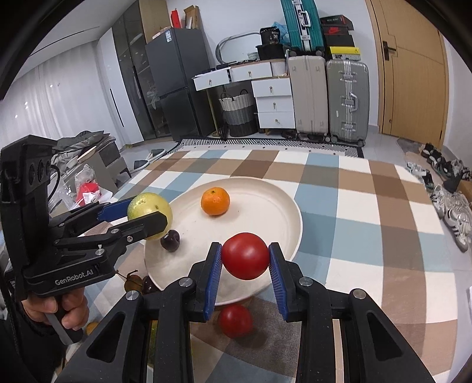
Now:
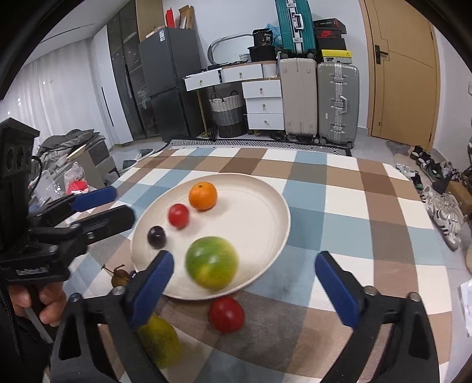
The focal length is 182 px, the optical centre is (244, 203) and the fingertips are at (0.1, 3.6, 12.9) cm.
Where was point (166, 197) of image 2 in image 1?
[178, 201]
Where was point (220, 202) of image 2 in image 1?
[232, 207]
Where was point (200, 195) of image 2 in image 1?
[213, 201]
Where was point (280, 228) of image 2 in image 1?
[292, 234]
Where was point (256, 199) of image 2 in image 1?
[269, 204]
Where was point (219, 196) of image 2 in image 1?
[231, 201]
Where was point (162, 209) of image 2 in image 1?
[175, 214]
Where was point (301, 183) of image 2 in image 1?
[313, 187]
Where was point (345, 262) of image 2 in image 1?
[356, 270]
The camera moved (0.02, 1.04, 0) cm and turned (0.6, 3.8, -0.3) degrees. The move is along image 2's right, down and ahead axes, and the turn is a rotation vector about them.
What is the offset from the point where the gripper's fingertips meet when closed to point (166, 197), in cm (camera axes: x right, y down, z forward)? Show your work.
Match in image 1: (178, 201)
Lens distortion: small
Corrected for the turn = (178, 201) rotated by (-0.6, -3.8, 0.3) degrees = (164, 202)
Shift in y = 202 - 197 = 5 px, too small to triangulate
Depth by eye ≈ 27.4 cm
Right of the camera ≈ -12.7 cm
Down from the camera ≈ -1.0 cm
Offset = (right, down, depth) - fingertips = (-12.7, -1.0, 27.4) - (0.1, 3.6, 12.9) = (-12.8, -4.6, 14.5) cm
Between the fingers? no
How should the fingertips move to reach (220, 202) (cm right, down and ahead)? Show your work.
Match in image 1: (232, 207)
Lens distortion: small
Corrected for the turn = (232, 207) rotated by (-0.6, -3.8, 0.3) degrees = (220, 209)
Shift in y = 209 - 202 = 7 px, too small to triangulate
Depth by eye ≈ 27.9 cm
Right of the camera = (x - centre x) · depth / focal length = (220 - 244) · 27.9 / 182 = -3.7 cm
Down from the camera = (y - centre y) · depth / focal length = (202 - 203) · 27.9 / 182 = -0.2 cm
Offset = (right, down, depth) - fingertips = (-3.7, -0.2, 27.9) - (0.1, 3.6, 12.9) = (-3.8, -3.8, 15.0) cm
Between the fingers? no
